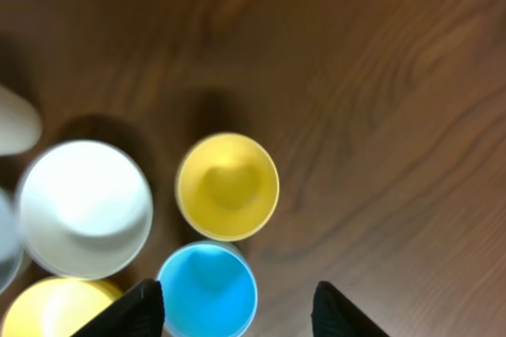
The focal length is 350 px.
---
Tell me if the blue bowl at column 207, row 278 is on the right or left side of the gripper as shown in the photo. Left.
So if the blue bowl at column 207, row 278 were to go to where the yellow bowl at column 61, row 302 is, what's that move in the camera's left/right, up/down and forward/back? 0.146 m left, then 0.026 m down, then 0.007 m forward.
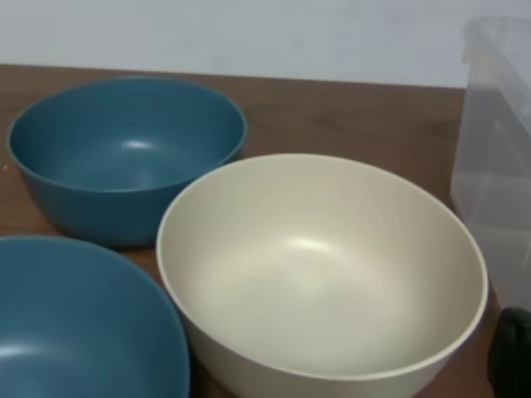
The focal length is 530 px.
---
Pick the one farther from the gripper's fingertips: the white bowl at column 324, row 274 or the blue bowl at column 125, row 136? The blue bowl.
